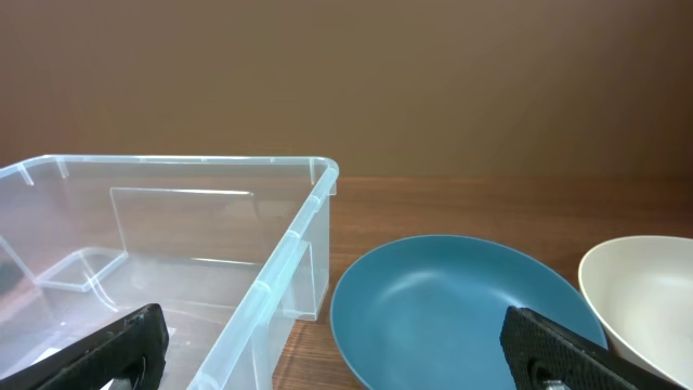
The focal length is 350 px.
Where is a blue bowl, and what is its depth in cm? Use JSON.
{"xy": [427, 291], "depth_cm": 35.8}
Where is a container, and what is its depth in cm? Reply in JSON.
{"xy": [188, 233], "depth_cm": 41.9}
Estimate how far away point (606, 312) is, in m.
0.306
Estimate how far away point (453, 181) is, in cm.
59.5
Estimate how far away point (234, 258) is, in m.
0.421
